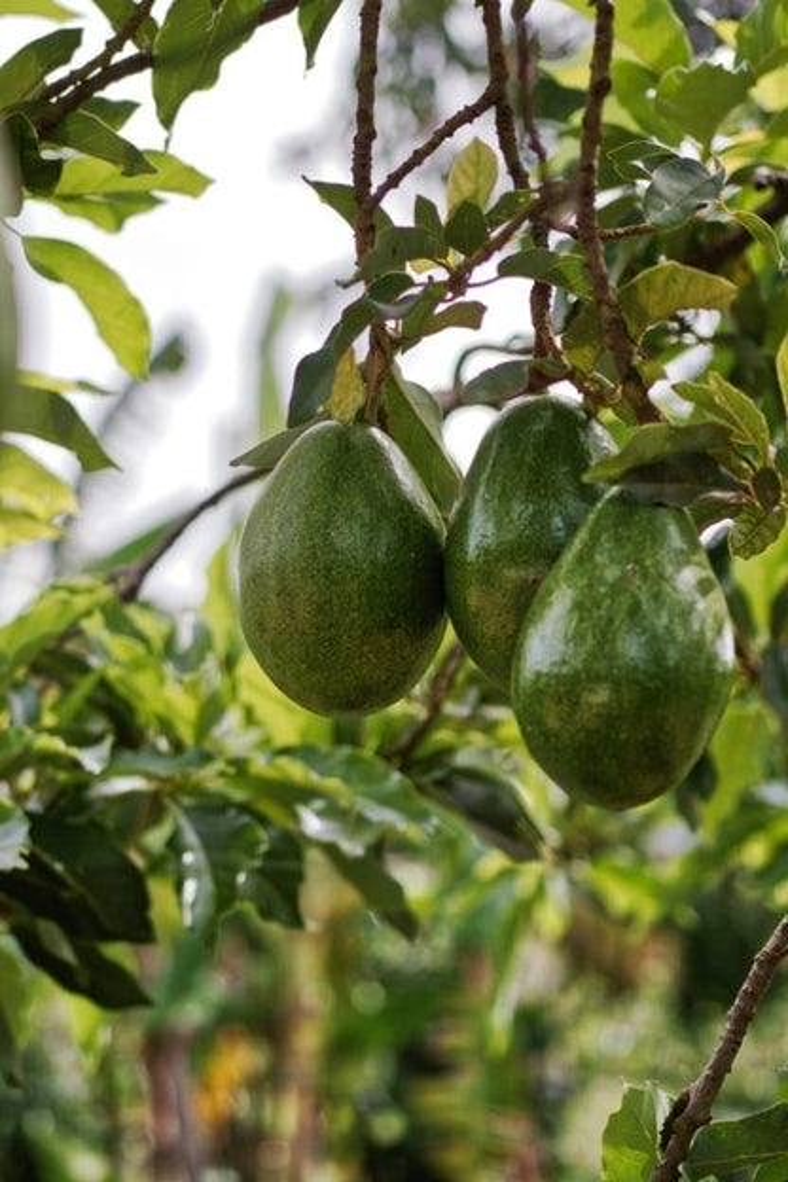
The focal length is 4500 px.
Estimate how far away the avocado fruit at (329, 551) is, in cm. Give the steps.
Edges: (338, 422), (338, 715)
Real size ≈ 11.7 cm
Apparent size = 715 − 422 = 293 px
Distance = focal length × real size ÷ apparent size = 4500 × 11.7 ÷ 293 = 179.7 cm
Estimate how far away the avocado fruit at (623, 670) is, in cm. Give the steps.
Edges: (619, 490), (619, 810)
Real size ≈ 12.1 cm
Apparent size = 810 − 490 = 320 px
Distance = focal length × real size ÷ apparent size = 4500 × 12.1 ÷ 320 = 170.2 cm
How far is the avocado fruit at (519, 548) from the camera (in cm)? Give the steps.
Edges: (578, 406), (463, 646)
Real size ≈ 10.5 cm
Apparent size = √((578 − 463)² + (646 − 406)²) = 266 px
Distance = focal length × real size ÷ apparent size = 4500 × 10.5 ÷ 266 = 177.6 cm
